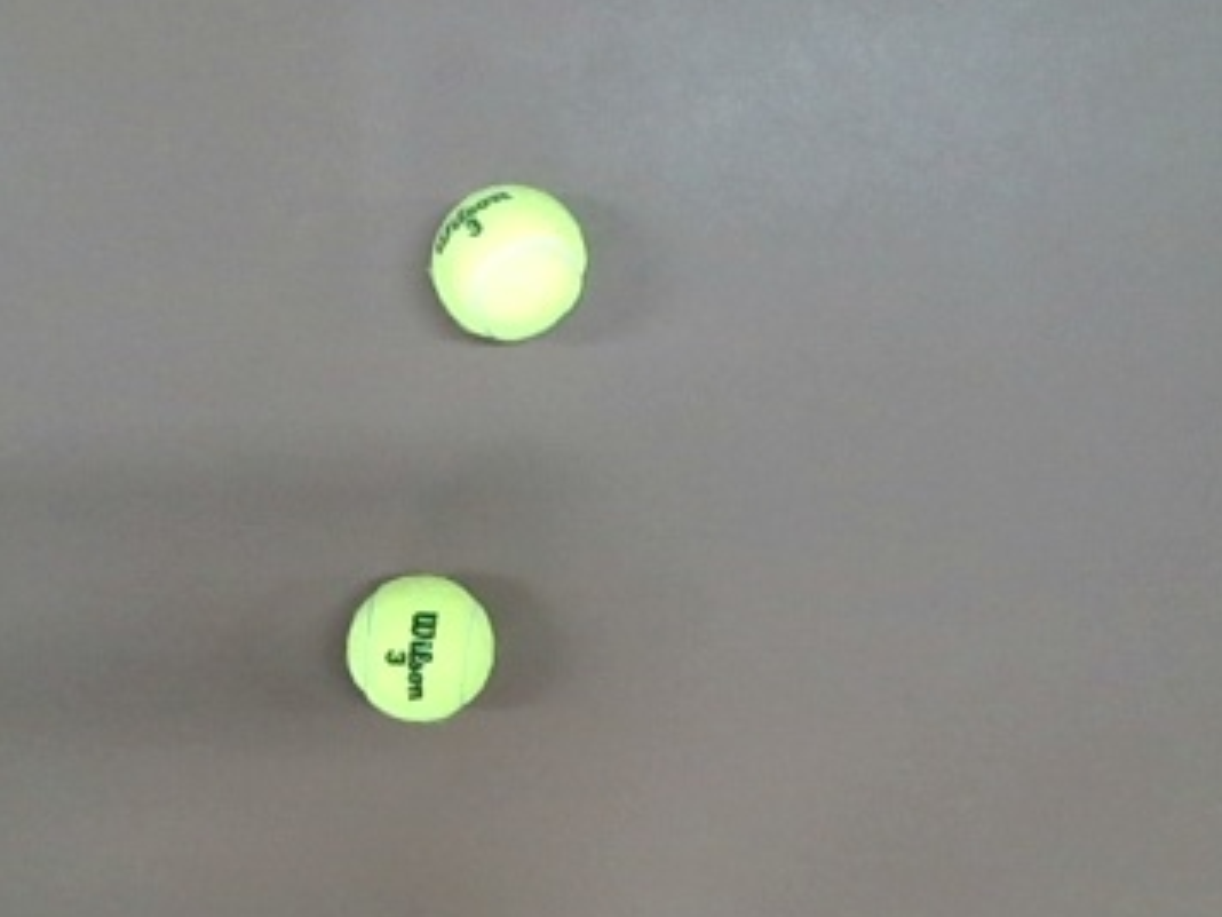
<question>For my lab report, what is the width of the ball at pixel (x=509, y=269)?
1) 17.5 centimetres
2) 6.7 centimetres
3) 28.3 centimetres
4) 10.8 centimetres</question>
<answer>2)</answer>
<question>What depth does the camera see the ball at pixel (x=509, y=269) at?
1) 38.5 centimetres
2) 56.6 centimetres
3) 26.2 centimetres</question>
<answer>2)</answer>
